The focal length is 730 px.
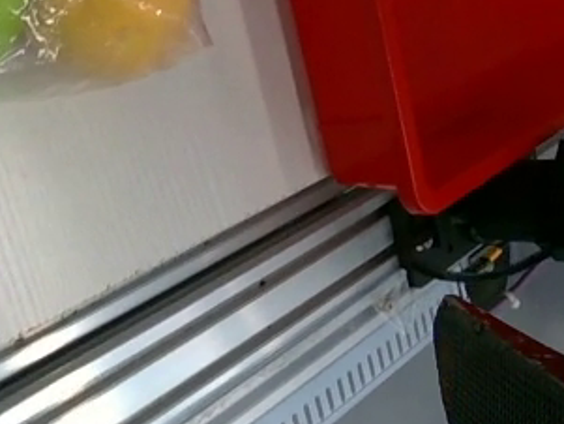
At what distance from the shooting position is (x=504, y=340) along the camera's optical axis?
0.401 feet

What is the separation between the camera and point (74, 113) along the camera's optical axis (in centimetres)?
35.4

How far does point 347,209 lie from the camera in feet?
1.637

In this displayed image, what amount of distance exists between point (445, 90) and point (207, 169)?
0.239 meters

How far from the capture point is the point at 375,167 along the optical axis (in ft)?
1.461

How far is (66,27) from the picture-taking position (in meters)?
0.277

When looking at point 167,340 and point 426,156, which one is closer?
point 167,340

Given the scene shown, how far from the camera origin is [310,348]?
475 millimetres

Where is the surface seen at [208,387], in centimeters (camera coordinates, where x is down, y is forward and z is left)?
(10.1, 41.7, 4.2)

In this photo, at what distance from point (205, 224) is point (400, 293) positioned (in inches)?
7.36

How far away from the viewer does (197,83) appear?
0.406m

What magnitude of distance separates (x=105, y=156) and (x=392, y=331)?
0.863 feet

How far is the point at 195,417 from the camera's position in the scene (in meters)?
0.410

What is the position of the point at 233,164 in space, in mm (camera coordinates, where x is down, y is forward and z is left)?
(-28, 426, 29)

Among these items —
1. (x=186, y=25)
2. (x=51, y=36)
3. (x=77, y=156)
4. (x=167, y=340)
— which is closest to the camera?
(x=51, y=36)

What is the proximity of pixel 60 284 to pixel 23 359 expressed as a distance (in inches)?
1.57

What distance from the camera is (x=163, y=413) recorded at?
0.395 m

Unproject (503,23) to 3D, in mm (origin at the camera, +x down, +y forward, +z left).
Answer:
(-156, 627, -183)

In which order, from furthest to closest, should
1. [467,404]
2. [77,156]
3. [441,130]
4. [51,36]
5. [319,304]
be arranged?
[441,130]
[319,304]
[77,156]
[51,36]
[467,404]

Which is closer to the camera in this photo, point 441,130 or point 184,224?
point 184,224

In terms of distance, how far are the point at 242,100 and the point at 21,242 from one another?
159 mm

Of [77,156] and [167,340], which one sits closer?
[77,156]

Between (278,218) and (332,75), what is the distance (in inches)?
3.63
